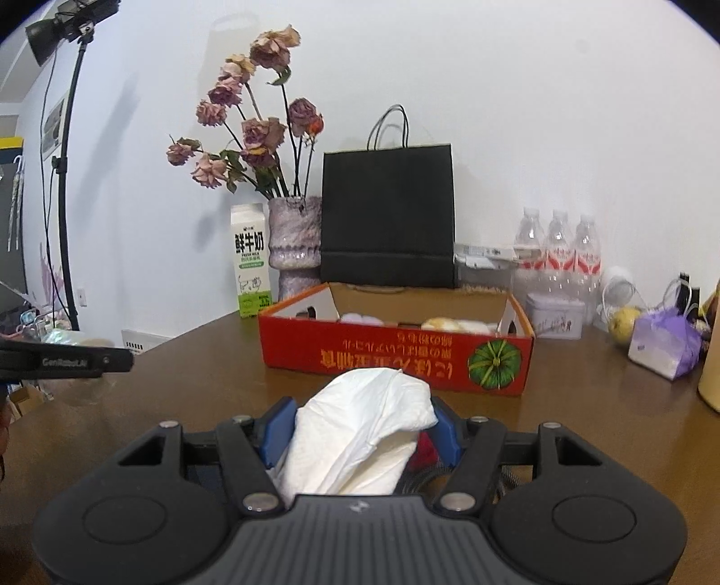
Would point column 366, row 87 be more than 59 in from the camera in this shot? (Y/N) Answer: N.
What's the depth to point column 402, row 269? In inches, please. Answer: Roughly 23.5 in.
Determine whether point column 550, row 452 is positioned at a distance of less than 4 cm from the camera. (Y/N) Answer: N.
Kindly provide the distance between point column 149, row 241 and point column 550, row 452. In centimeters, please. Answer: Roughly 119.4 cm.
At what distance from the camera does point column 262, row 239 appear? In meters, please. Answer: Roughly 0.641 m.
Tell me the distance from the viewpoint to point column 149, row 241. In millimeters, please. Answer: Roughly 938 mm.
